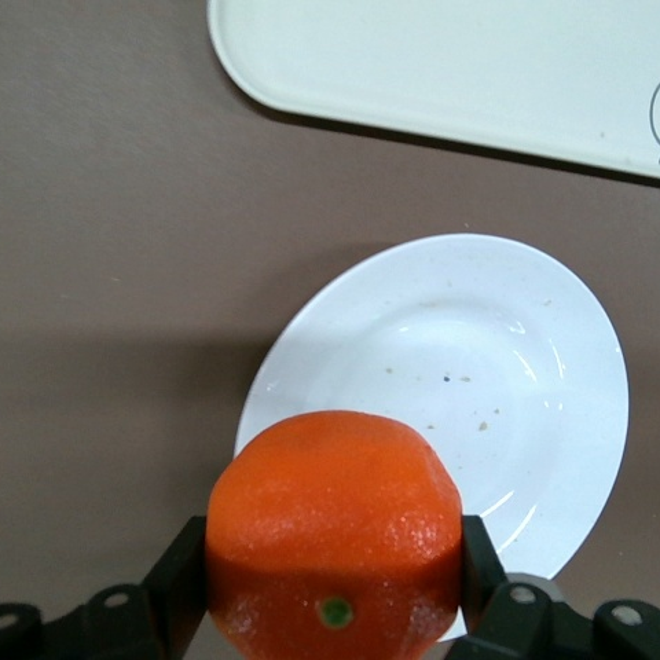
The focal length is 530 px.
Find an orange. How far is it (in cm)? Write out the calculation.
Location: (334, 516)
Endpoints: (206, 535), (459, 535)
Span in pixels = 459 - 206 = 253 px
True span ~ 6.6 cm
Distance from the camera = focal length * true span / span in pixels = 530 * 6.6 / 253 = 13.8 cm
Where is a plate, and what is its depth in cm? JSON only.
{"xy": [469, 337], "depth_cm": 29.5}
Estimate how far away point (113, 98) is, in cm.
22.2
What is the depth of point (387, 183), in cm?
27.0
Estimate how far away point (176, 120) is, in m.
0.232
